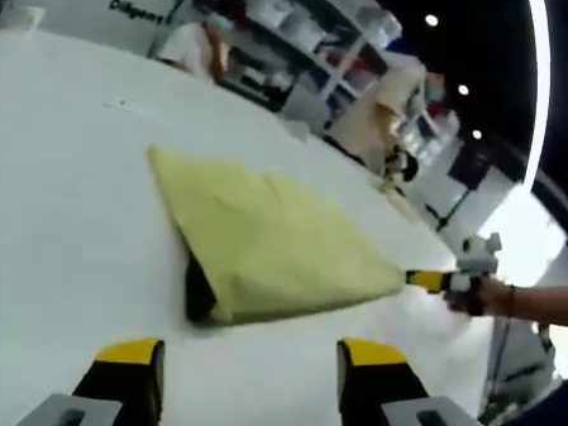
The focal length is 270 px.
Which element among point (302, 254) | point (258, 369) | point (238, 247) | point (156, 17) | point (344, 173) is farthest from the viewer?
point (156, 17)

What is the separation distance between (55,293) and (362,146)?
157.0 centimetres

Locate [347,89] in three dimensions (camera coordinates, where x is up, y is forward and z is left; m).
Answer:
(1.265, 2.504, -0.676)

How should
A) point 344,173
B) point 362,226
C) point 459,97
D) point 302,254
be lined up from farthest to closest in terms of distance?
point 459,97
point 344,173
point 362,226
point 302,254

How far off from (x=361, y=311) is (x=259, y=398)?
0.579ft

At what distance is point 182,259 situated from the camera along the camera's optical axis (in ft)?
0.602

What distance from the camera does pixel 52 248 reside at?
0.116 m

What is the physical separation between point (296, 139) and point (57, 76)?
737 mm

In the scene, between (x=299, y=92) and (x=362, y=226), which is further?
(x=299, y=92)

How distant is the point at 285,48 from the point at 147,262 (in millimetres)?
2969

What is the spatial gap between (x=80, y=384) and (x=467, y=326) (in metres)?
0.752

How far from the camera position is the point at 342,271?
307 mm

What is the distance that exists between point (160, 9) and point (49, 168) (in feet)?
8.440

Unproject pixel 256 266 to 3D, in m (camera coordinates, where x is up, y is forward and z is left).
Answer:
(-0.042, 0.208, 0.022)

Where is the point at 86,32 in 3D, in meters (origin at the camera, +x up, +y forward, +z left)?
(1.656, 1.474, 1.660)

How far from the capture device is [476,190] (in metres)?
1.579

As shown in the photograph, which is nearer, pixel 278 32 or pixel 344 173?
pixel 344 173

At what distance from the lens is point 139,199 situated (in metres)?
0.203

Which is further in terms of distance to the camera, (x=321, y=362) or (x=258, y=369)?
(x=321, y=362)

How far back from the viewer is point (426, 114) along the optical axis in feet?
11.364

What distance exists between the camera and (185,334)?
0.137 meters

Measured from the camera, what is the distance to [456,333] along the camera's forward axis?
0.432 metres

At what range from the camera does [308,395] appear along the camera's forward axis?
0.490 ft
